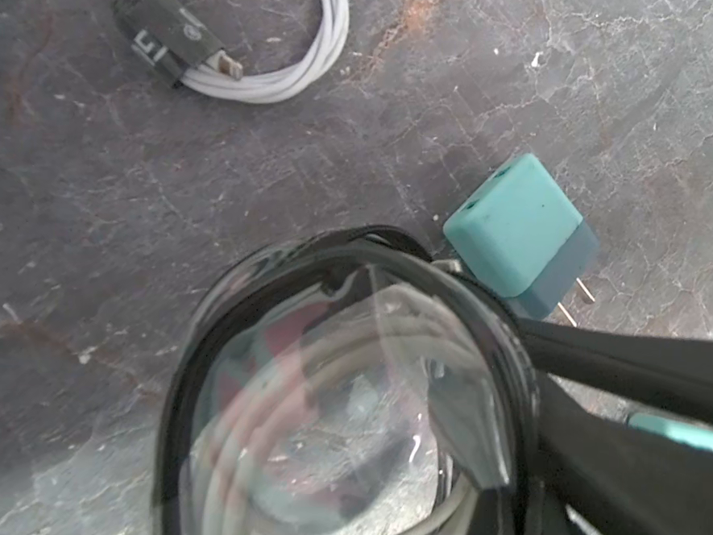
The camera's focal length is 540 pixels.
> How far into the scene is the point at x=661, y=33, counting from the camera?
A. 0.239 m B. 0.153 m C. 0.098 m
A. 0.239 m
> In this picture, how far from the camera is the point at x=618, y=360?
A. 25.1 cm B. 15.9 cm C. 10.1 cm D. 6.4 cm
C. 10.1 cm
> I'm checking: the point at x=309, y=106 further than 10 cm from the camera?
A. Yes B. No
A. Yes
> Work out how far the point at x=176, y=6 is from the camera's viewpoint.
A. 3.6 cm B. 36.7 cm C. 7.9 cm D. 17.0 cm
D. 17.0 cm
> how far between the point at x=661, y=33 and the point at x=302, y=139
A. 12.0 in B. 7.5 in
B. 7.5 in
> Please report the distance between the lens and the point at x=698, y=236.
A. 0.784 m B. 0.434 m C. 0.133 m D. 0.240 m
D. 0.240 m
